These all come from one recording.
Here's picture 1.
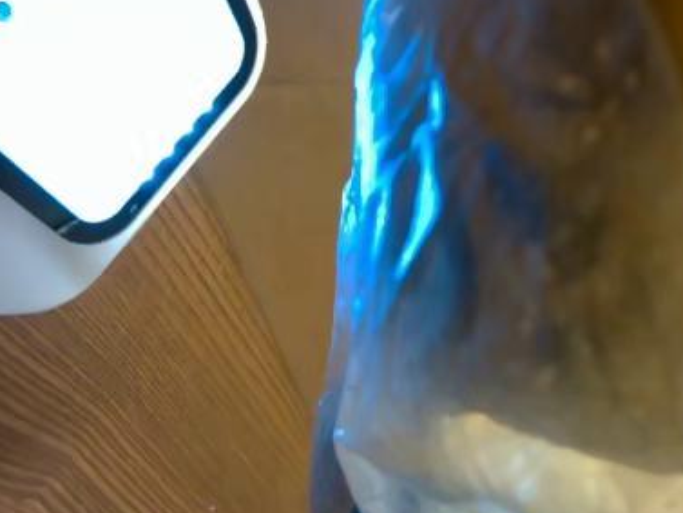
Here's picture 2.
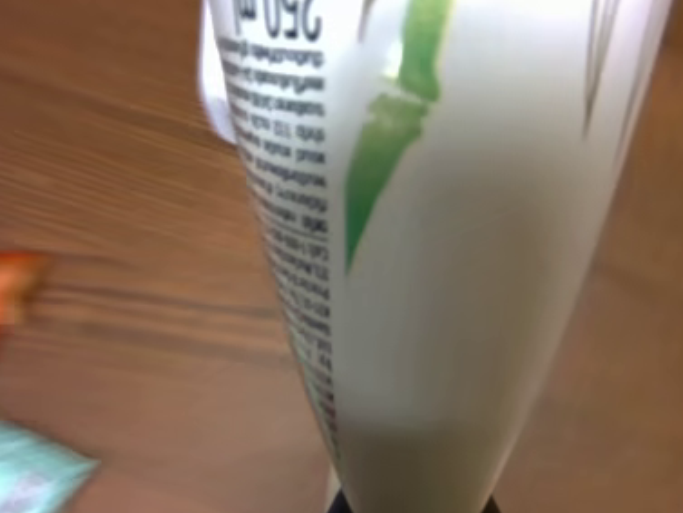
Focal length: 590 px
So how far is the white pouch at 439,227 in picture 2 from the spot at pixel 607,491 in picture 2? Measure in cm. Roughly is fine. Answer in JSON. {"estimate_cm": 34}
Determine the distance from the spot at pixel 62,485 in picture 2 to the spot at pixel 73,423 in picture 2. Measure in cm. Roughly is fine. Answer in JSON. {"estimate_cm": 3}
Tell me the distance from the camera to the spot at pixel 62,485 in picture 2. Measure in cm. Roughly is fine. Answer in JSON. {"estimate_cm": 33}
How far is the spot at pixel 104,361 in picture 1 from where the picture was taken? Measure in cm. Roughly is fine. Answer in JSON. {"estimate_cm": 27}
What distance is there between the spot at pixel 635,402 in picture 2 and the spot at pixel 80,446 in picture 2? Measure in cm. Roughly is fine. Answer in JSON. {"estimate_cm": 33}
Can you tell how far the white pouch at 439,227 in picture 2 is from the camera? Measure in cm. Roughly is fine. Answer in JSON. {"estimate_cm": 5}
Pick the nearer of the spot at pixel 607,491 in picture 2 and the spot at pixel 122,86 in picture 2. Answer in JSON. {"estimate": "spot at pixel 607,491 in picture 2"}
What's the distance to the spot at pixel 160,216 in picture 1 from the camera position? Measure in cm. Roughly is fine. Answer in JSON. {"estimate_cm": 29}
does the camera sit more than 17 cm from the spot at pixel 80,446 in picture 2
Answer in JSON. {"estimate": true}
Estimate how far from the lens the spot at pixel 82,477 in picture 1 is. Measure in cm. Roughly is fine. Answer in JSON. {"estimate_cm": 26}
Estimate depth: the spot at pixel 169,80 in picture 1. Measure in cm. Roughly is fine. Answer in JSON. {"estimate_cm": 17}
